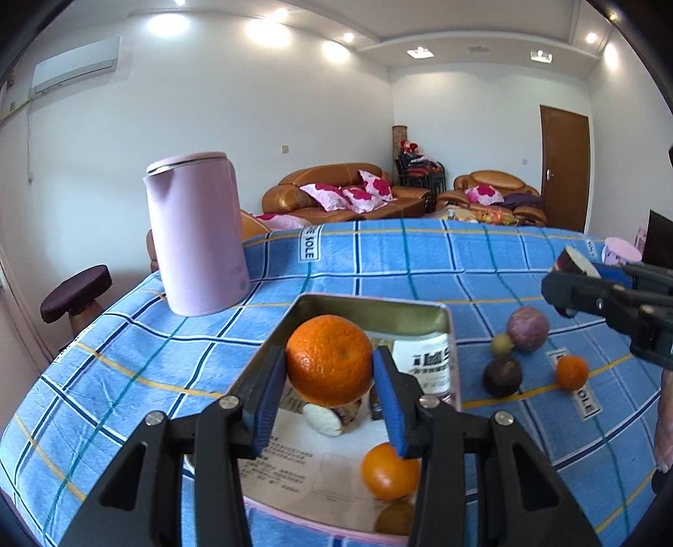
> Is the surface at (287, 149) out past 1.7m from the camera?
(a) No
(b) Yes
(b)
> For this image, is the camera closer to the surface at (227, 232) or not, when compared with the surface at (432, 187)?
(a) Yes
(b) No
(a)
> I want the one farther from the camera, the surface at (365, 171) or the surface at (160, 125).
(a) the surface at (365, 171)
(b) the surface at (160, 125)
(a)
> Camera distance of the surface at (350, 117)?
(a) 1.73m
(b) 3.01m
(b)
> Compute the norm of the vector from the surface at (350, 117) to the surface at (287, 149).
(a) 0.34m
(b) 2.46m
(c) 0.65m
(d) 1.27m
(d)
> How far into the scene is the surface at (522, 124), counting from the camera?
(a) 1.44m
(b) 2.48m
(b)
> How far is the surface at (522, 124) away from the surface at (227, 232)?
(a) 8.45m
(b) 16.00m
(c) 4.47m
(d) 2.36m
(c)
